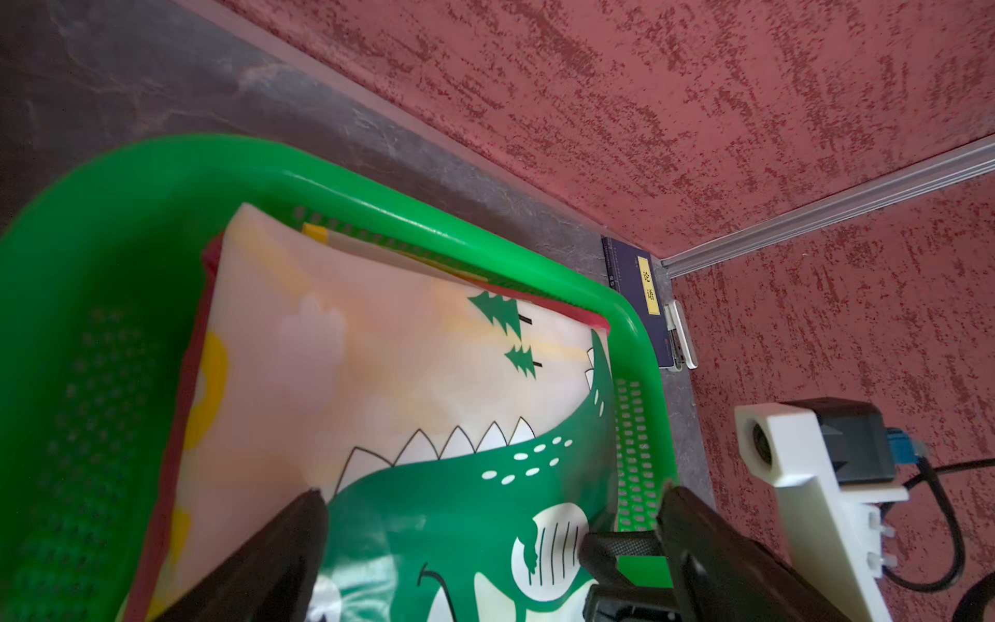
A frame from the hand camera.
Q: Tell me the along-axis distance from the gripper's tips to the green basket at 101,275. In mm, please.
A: ~41mm.
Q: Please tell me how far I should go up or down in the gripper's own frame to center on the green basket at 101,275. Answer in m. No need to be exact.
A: 0.05m up.
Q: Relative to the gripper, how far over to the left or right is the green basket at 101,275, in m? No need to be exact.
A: 0.13m left.
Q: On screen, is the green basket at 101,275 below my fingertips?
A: No.
